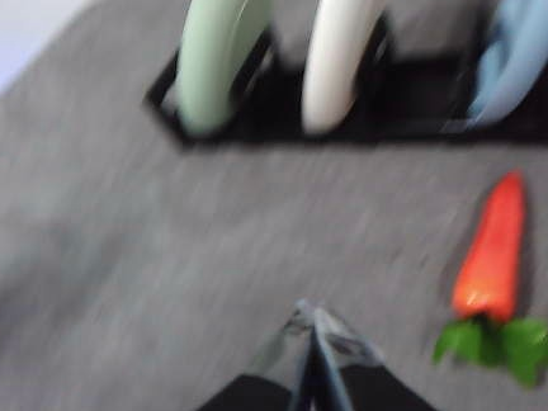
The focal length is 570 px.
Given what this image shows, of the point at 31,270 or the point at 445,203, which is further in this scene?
the point at 31,270

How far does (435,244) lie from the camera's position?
43.7 centimetres

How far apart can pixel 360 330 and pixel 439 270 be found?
0.074 metres

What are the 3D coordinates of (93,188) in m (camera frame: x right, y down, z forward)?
(-0.207, -0.020, 0.675)

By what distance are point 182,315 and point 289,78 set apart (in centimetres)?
28.9

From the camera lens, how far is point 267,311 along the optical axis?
0.461 m

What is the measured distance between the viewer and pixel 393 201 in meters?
0.482

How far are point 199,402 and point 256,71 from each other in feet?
1.171

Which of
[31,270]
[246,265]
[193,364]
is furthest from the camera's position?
[31,270]

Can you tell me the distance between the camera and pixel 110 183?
2.189 feet

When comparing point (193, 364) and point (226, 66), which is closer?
point (193, 364)

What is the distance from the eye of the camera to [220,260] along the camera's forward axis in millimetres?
517

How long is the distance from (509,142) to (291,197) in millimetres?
198

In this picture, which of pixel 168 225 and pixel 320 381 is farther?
pixel 168 225

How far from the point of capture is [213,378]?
441 millimetres

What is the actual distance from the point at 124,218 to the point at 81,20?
22.21 inches

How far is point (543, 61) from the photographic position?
383mm

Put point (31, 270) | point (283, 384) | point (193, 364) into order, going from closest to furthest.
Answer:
point (283, 384)
point (193, 364)
point (31, 270)

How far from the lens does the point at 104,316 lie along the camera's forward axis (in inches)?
20.95

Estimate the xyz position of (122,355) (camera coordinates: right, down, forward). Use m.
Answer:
(-0.127, 0.127, 0.493)

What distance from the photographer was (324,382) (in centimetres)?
10.4

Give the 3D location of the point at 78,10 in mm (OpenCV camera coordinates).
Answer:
(-353, -353, 1072)

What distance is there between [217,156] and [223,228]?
0.109 metres
